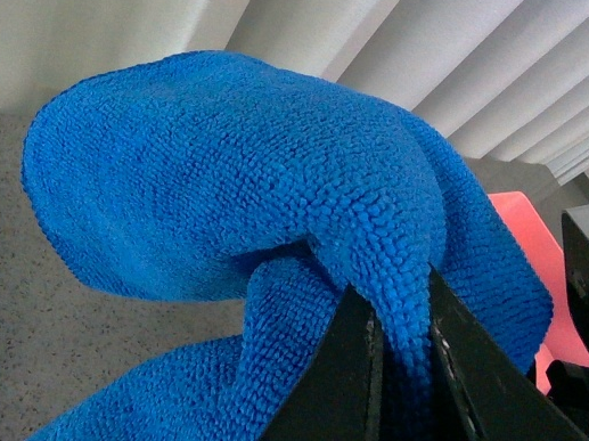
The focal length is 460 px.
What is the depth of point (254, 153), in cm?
9.8
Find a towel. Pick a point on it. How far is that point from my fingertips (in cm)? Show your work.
Where the fingertips would meet: pixel (386, 270), depth ≈ 10.2 cm
Towel: pixel (235, 180), depth ≈ 9.8 cm
Forward = object depth - fingertip depth = 9.8 - 10.2 = -0.4 cm
Right of the fingertips ≈ -3.3 cm
Down from the fingertips ≈ -2.0 cm
Distance = √(forward² + right² + down²) = √((-0.4)² + (-3.3)² + (-2.0)²) = 3.9 cm
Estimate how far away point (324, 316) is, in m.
0.09
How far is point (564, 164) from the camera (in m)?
1.15
